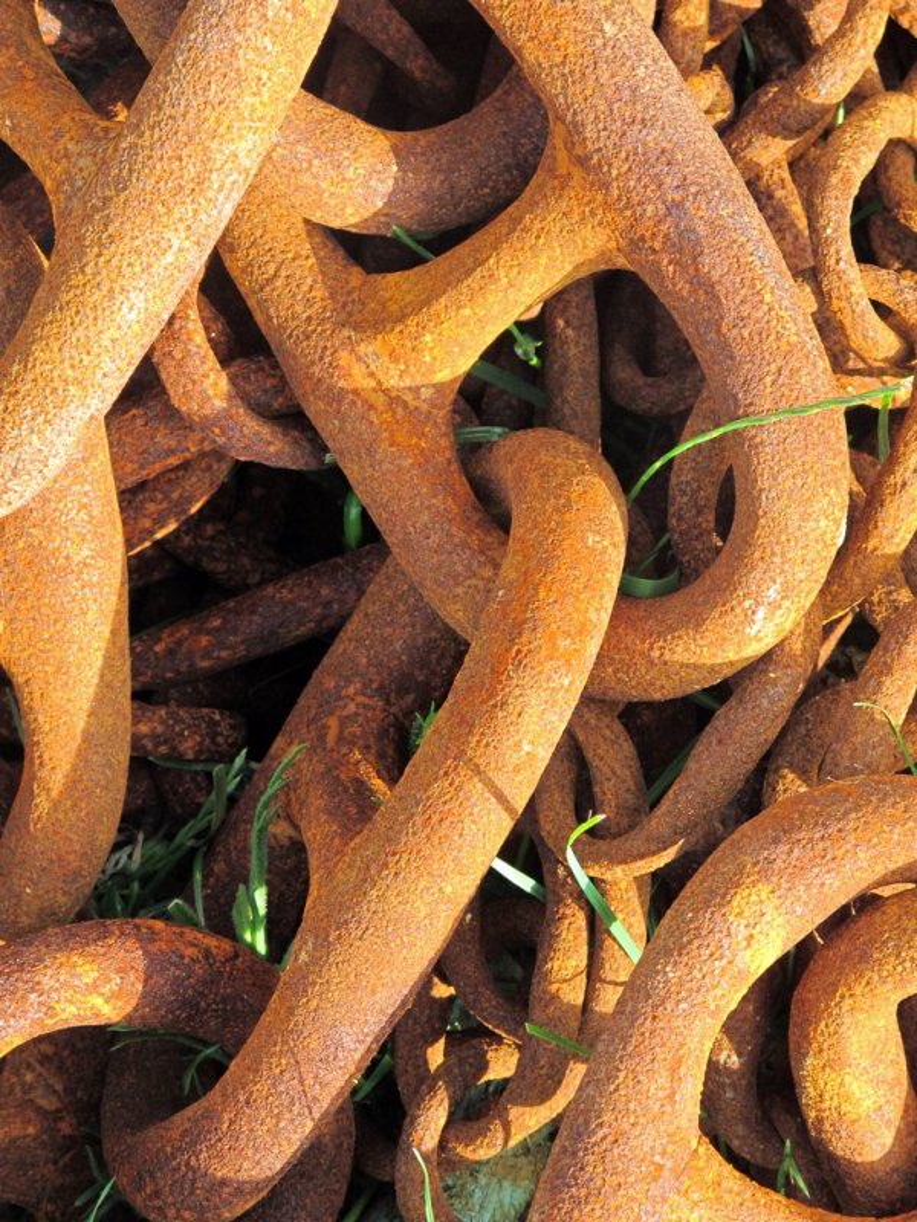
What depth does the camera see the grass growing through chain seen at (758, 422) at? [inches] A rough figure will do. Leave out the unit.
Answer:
29
